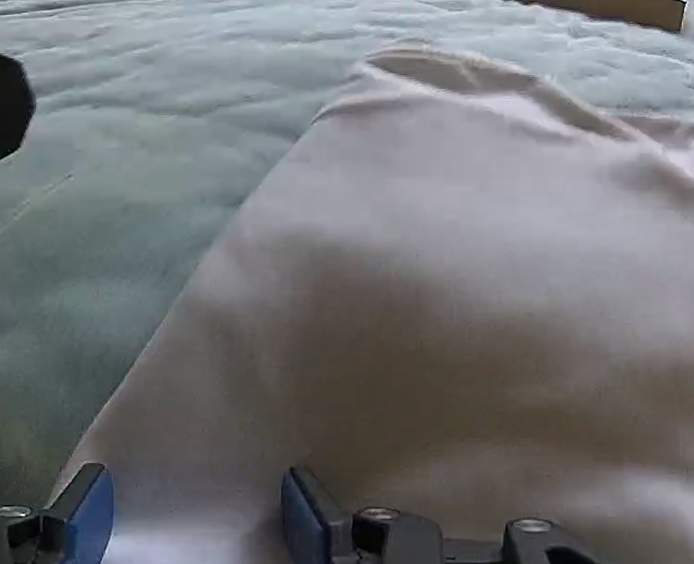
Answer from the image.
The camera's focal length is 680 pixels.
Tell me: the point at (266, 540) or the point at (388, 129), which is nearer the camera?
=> point at (266, 540)
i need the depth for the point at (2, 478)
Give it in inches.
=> 6.4
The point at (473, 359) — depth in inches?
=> 7.1
